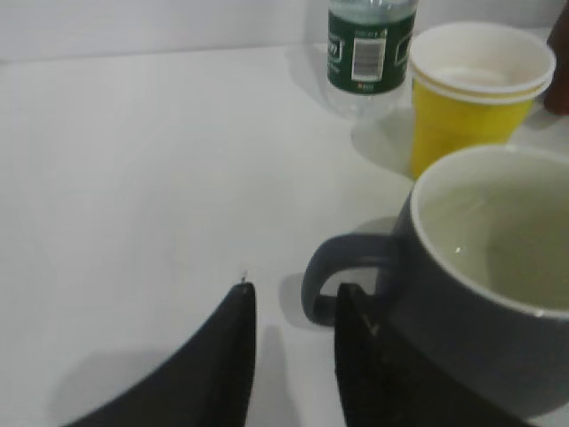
[request] Q: how far are the fingertips from the gray cup near column 473, row 261?
[reply] 13.7 cm
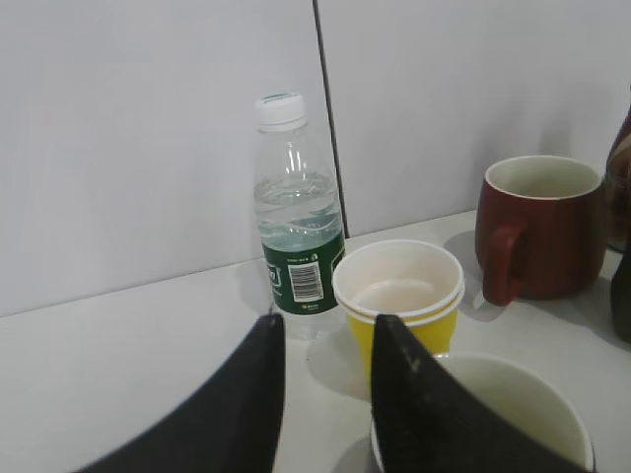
[request] Q: how far are the fingertips from the red mug near column 539, row 226?
[reply] 25.5 cm
